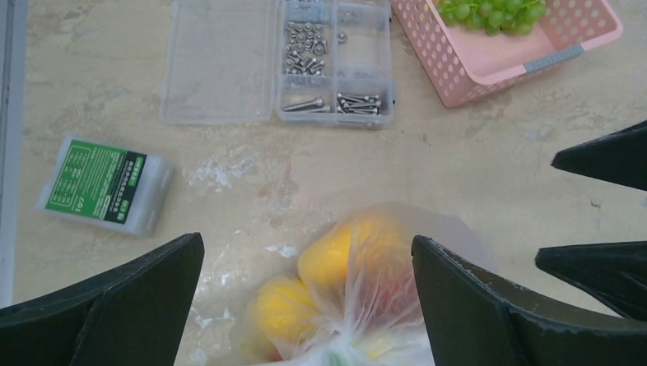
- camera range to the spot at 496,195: 43.0 centimeters.
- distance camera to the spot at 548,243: 41.9 centimeters.
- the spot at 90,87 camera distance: 42.6 centimeters.
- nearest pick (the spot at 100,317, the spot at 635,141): The spot at 100,317.
